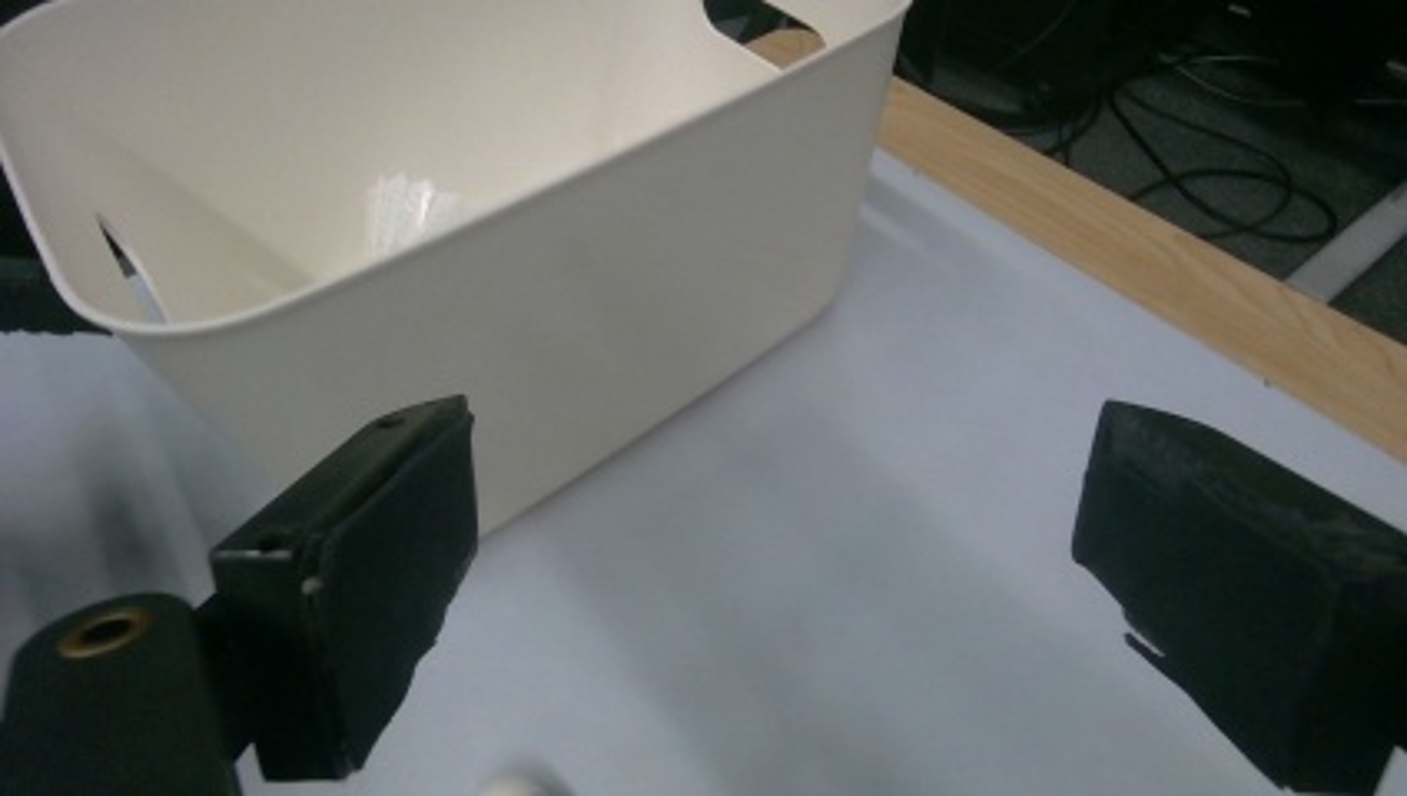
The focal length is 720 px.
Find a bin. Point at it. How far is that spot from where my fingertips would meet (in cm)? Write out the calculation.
Where the fingertips would meet: pixel (759, 439), depth ≈ 11.2 cm
Bin: pixel (502, 316), depth ≈ 19.4 cm
Ahead = object depth - fingertip depth = 19.4 - 11.2 = 8.2 cm
Right of the fingertips ≈ -6.2 cm
Down from the fingertips ≈ -2.8 cm
Total distance = sqrt(ahead^2 + right^2 + down^2) = sqrt(8.2^2 + (-6.2)^2 + (-2.8)^2) = 10.7 cm
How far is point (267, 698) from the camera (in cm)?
6.3
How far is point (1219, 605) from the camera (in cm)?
6.9
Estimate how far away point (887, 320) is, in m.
0.342
